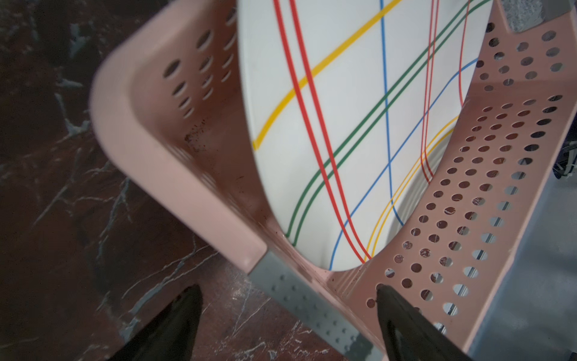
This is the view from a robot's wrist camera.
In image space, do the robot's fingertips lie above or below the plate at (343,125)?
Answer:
The robot's fingertips appear below the plate at (343,125) in the image.
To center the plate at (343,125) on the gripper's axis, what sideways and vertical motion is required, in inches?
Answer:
Go 1.1 in right and 2.6 in up.
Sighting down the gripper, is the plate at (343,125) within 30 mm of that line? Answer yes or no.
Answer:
No.
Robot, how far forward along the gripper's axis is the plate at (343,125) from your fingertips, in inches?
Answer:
1.4 in along the approach axis.
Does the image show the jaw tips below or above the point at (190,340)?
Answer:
The jaw tips appear above the point at (190,340) in the image.
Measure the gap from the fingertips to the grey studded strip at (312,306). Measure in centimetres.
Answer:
2.3 cm away.
